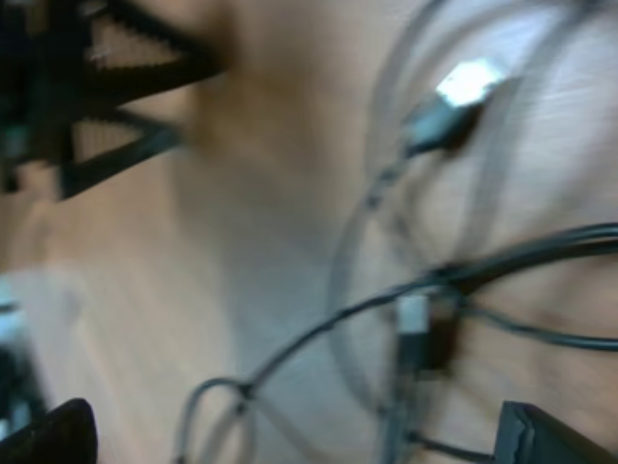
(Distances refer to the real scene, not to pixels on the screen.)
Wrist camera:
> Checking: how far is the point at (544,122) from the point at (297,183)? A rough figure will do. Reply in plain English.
That's roughly 0.11 m.
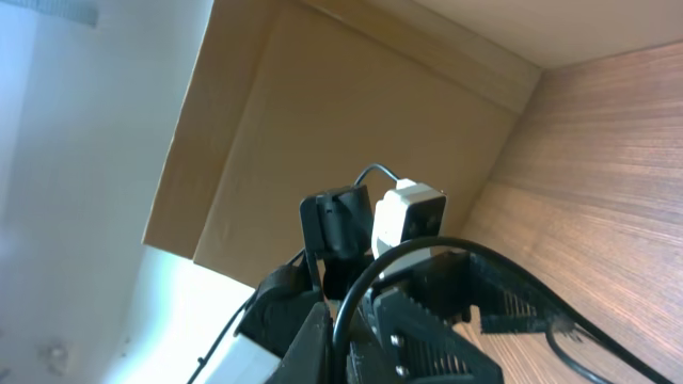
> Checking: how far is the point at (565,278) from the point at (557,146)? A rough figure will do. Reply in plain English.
That's roughly 0.26 m.
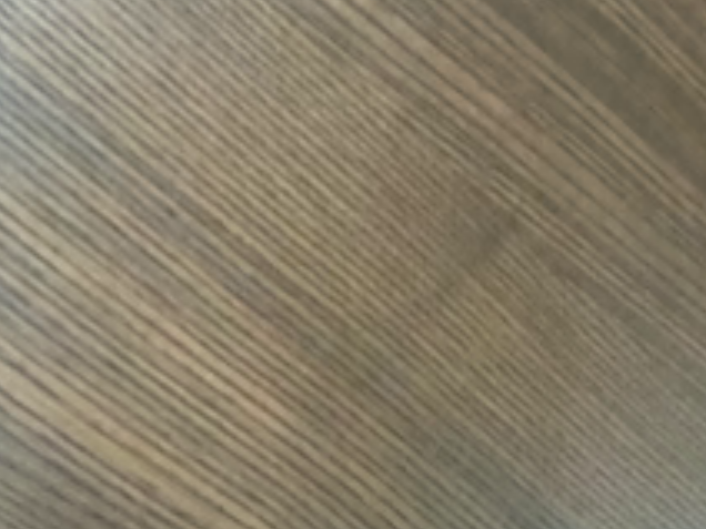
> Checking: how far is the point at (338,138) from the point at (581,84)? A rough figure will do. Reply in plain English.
That's roughly 0.06 m.
